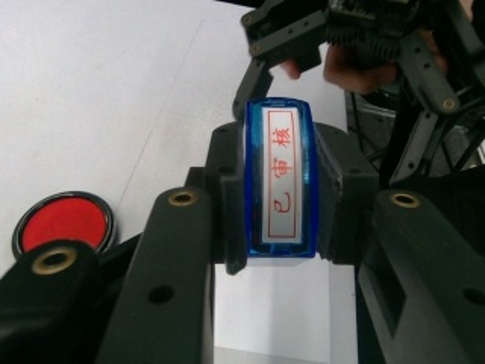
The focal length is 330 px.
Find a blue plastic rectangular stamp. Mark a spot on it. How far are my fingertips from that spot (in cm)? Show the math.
Where the fingertips would meet: at (267, 167), depth ~ 10.8 cm
Blue plastic rectangular stamp: at (281, 155), depth ~ 10.4 cm
Forward = object depth - fingertip depth = 10.4 - 10.8 = -0.4 cm
Right of the fingertips ~ 0.4 cm
Down from the fingertips ~ -0.4 cm
Total distance = sqrt(forward**2 + right**2 + down**2) = sqrt((-0.4)**2 + 0.4**2 + (-0.4)**2) = 0.7 cm
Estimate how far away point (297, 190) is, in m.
0.10
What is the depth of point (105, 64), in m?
0.37
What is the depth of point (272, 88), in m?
0.39
